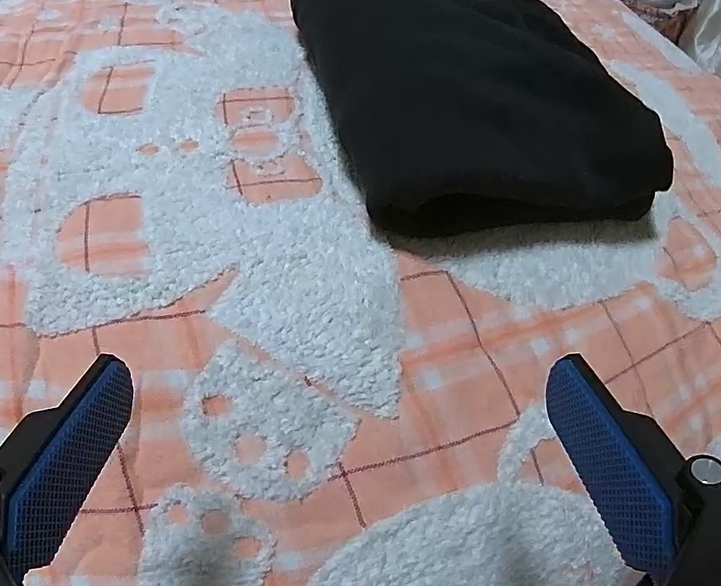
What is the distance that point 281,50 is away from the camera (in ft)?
1.09

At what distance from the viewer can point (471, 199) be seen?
0.837 ft

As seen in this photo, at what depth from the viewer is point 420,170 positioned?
0.22 meters

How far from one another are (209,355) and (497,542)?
0.14m

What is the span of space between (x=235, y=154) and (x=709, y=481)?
0.26 meters

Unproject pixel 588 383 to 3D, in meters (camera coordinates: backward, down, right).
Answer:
(-0.099, 0.020, 0.047)

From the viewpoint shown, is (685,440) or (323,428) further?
(685,440)

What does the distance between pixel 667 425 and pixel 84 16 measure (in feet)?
1.59

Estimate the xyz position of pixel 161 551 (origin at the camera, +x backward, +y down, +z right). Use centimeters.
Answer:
(-15.4, 9.4, -6.8)

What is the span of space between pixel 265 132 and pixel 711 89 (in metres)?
0.52

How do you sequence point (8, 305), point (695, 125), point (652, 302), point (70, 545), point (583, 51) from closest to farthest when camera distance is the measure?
point (70, 545), point (8, 305), point (652, 302), point (583, 51), point (695, 125)

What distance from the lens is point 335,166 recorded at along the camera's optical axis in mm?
271

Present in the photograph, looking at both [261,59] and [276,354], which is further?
[261,59]

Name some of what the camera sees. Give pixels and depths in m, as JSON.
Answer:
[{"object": "blanket", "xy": [87, 207], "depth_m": 0.222}, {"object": "garment", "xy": [468, 100], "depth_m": 0.238}]

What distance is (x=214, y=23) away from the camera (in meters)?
0.34

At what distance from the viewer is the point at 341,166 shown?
0.891ft

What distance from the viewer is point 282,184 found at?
255 mm

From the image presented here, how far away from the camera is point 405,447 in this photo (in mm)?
195
